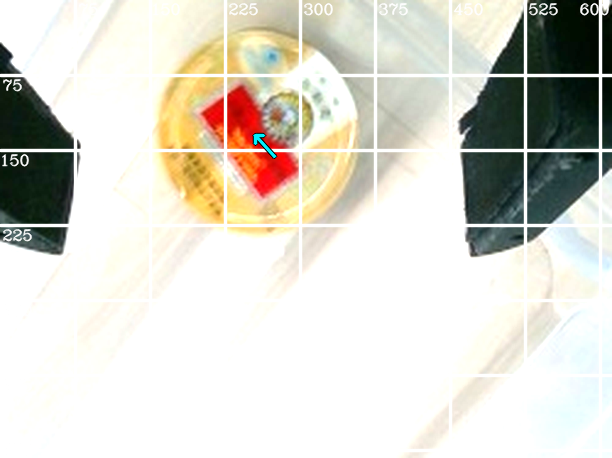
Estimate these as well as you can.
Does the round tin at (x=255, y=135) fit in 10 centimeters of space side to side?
yes
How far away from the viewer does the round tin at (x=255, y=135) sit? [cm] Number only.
17.9
